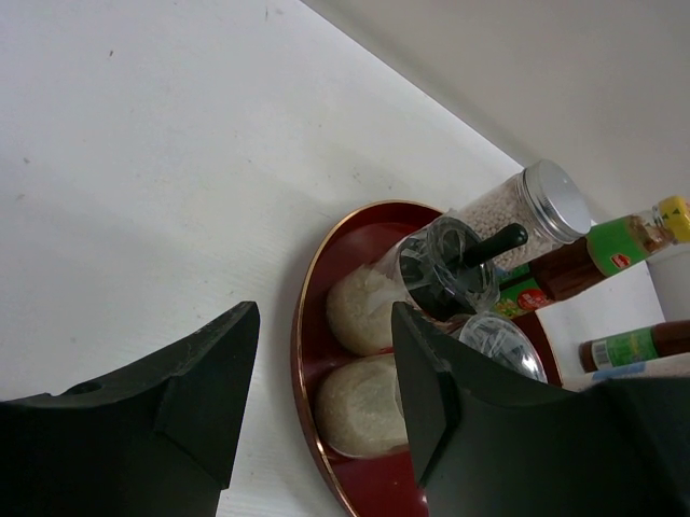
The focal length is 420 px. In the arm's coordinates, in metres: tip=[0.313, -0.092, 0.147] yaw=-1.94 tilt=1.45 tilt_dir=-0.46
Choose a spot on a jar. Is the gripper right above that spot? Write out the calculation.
Jar: at (540, 198)
Spot straight below the gripper: (196, 390)
Gap right in the image ≈ 0.147 m
Gap up in the image ≈ 0.106 m
Image right, in the arm's axes = (cos(yaw), sin(yaw)) = (cos(-1.94), sin(-1.94)) = (-0.361, -0.933)
Image up, in the arm's axes = (-sin(yaw), cos(yaw)) = (0.933, -0.361)
Move = gap right × image right + gap up × image up = 0.147 × (-0.361, -0.933) + 0.106 × (0.933, -0.361) = (0.046, -0.175) m
Goal = tip + move = (0.313, -0.092) + (0.046, -0.175) = (0.359, -0.267) m
Distance to move = √(0.046² + (-0.175)²) = 0.181 m
Lined up (within 0.02 m)? 0.181 ≥ 0.02, so no
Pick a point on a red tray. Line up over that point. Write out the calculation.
Red tray: at (370, 487)
Spot straight below the gripper: (196, 390)
Gap right in the image ≈ 0.124 m
Gap up in the image ≈ -0.047 m
Image right, in the arm's axes = (cos(yaw), sin(yaw)) = (cos(-1.94), sin(-1.94)) = (-0.361, -0.933)
Image up, in the arm's axes = (-sin(yaw), cos(yaw)) = (0.933, -0.361)
Move = gap right × image right + gap up × image up = 0.124 × (-0.361, -0.933) + (-0.047) × (0.933, -0.361) = (-0.089, -0.099) m
Goal = tip + move = (0.313, -0.092) + (-0.089, -0.099) = (0.224, -0.191) m
Distance to move = √((-0.089)² + (-0.099)²) = 0.133 m
Lined up already (within 0.02 m)? 0.133 ≥ 0.02, so no
